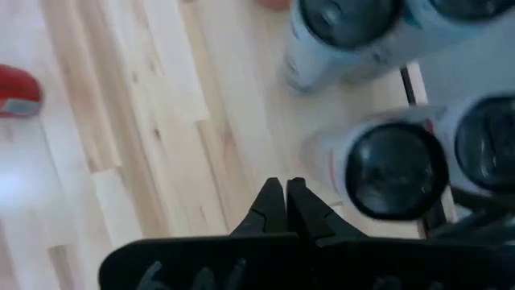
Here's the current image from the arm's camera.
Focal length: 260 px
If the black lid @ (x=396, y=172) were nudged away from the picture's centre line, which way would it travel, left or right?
right
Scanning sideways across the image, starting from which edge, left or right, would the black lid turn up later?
left
